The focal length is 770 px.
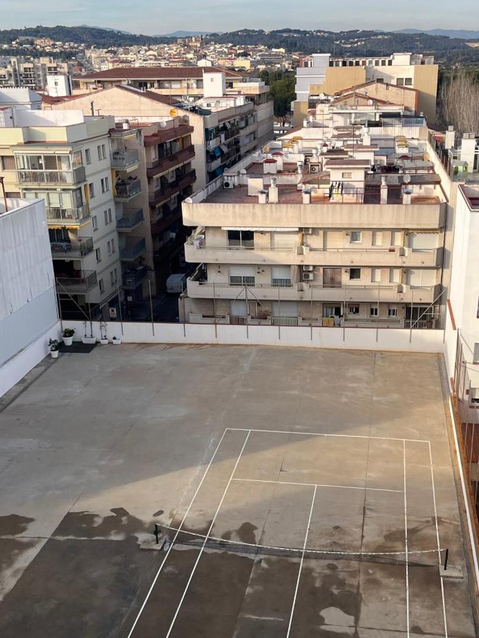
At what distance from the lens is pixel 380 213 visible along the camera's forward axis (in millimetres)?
42091

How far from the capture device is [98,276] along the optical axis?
4979 cm

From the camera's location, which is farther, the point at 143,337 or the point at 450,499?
the point at 143,337

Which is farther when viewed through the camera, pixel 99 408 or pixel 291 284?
pixel 291 284

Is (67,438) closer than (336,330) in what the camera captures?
Yes

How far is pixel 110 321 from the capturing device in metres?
42.3

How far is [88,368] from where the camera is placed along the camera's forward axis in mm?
37616

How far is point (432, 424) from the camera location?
30.5 metres

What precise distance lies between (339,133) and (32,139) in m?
29.0

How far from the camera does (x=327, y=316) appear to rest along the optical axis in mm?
45311

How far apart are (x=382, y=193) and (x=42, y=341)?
66.3ft

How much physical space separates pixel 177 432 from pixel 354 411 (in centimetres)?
742

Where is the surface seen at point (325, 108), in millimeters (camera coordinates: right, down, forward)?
(8957, -21680, 80940)

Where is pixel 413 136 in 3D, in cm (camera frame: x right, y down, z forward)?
(1544, -1609, 6865)

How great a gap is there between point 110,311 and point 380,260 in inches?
749

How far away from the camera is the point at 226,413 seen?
31.7m

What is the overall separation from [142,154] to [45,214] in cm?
1966

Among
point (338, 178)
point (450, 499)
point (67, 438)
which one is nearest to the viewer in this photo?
point (450, 499)

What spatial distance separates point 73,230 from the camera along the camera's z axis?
47.4 metres

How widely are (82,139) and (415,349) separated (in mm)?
24166

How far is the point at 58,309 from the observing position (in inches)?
1635

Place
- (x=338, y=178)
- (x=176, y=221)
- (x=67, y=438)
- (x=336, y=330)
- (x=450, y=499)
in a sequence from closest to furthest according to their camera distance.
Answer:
1. (x=450, y=499)
2. (x=67, y=438)
3. (x=336, y=330)
4. (x=338, y=178)
5. (x=176, y=221)

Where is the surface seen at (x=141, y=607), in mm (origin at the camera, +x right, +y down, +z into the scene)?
(-2640, 7764, 20305)
